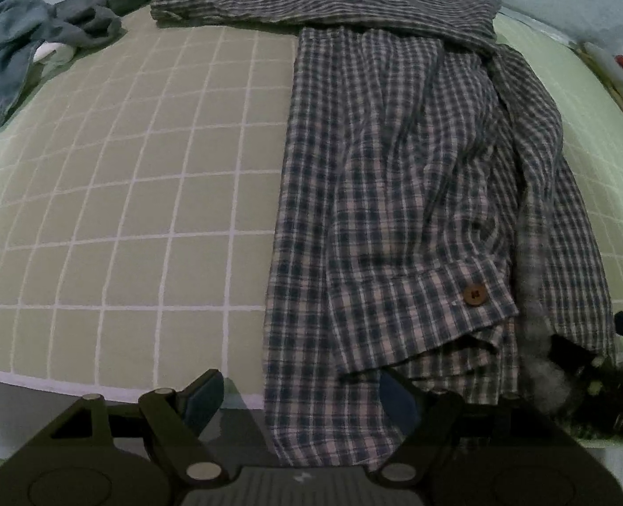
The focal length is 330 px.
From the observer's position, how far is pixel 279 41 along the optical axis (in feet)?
0.947

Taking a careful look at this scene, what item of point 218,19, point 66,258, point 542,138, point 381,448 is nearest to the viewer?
point 381,448

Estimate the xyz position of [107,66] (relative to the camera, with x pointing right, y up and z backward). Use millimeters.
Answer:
(-223, 219, -272)

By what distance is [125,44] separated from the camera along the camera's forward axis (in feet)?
0.958

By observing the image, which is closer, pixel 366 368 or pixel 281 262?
pixel 366 368

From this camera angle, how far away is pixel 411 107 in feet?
0.696

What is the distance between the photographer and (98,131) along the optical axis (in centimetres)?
22.6

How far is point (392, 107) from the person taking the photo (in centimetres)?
21.2

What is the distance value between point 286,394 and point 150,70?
0.317 m

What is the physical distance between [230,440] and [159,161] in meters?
0.189

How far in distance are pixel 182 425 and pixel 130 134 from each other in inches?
9.32

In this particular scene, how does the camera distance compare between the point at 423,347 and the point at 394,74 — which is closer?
the point at 423,347

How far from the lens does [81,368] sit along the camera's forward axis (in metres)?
0.146

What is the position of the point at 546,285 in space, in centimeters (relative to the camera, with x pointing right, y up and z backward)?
(16.6, -1.8, -18.7)

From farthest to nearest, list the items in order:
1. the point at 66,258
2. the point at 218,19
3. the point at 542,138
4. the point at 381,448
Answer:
the point at 218,19, the point at 542,138, the point at 66,258, the point at 381,448

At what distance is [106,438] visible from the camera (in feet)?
0.195

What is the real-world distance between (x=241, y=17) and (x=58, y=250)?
0.303 metres

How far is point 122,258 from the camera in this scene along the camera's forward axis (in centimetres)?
17.8

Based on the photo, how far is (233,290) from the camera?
175 millimetres

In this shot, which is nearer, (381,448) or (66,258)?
(381,448)

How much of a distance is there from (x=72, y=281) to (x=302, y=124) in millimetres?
189

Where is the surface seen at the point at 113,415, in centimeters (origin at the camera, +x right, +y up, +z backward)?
(-5.8, -4.6, -7.4)

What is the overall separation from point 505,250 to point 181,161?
0.730 feet
